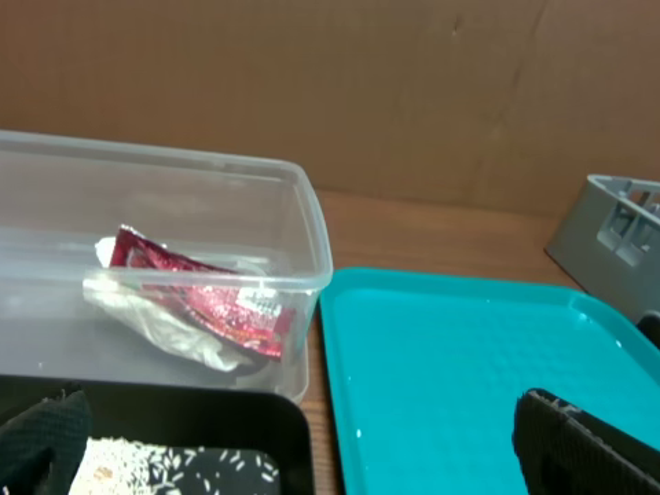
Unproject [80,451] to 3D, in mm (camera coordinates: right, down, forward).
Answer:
(-52, 43, 90)

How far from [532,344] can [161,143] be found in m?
0.494

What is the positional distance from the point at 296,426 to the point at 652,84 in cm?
64.7

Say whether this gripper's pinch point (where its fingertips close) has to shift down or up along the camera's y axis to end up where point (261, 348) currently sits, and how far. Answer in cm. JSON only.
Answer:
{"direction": "down", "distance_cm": 2.8}

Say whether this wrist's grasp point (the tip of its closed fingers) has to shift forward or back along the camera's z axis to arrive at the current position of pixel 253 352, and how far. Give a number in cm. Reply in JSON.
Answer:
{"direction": "forward", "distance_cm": 17.6}

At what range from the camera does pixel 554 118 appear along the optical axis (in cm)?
61.4

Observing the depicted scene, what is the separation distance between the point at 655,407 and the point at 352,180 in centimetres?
41.4

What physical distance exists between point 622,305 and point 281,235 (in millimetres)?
358

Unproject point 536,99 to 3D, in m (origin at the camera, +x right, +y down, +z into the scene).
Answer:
(0.270, -0.193, 0.597)

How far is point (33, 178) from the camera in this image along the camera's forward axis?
0.357 metres

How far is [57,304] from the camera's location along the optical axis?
0.723 feet

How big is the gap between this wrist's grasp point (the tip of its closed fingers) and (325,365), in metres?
0.251

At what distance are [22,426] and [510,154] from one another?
2.164ft

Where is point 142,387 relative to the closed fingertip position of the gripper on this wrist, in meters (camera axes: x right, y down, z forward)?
(-0.095, 0.041, 0.140)

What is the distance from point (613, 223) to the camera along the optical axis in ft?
1.643

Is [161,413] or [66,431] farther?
[161,413]

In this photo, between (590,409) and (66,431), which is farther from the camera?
(590,409)

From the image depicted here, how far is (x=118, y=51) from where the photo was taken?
1.703 ft

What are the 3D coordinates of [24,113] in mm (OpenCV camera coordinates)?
(-393, -172, 547)

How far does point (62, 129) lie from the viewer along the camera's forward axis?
0.561m

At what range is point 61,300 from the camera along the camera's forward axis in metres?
0.220

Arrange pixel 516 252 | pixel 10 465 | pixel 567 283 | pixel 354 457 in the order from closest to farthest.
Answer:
1. pixel 10 465
2. pixel 354 457
3. pixel 567 283
4. pixel 516 252

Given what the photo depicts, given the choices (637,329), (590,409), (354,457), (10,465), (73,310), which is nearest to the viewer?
(10,465)

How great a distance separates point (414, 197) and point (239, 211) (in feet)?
1.072

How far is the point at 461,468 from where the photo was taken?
0.284 meters

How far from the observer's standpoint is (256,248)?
1.396ft

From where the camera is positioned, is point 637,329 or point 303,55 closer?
point 637,329
